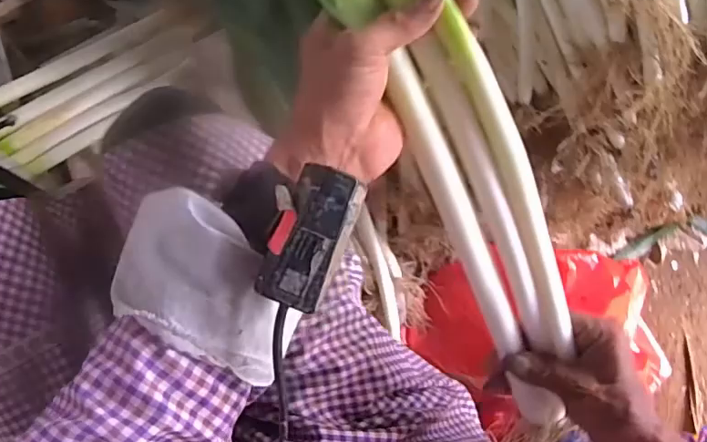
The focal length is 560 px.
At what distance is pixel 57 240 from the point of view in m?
0.42

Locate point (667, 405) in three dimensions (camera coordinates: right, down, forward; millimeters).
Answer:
(627, 368, 939)

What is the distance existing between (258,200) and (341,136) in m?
0.06

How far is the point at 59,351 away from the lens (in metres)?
0.35

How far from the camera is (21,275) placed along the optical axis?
0.35 m

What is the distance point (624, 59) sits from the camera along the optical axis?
1.781 feet

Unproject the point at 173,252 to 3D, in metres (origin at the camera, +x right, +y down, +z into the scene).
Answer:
(-0.093, 0.017, 0.280)

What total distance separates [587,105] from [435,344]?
0.45m

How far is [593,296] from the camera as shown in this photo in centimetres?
77.1

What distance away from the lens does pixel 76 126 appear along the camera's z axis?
2.064ft

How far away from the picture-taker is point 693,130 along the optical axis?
1.946 ft

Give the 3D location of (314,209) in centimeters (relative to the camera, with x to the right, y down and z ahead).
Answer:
(-1.8, -0.5, 25.8)

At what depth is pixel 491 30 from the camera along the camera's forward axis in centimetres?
64.4

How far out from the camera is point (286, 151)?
303 millimetres
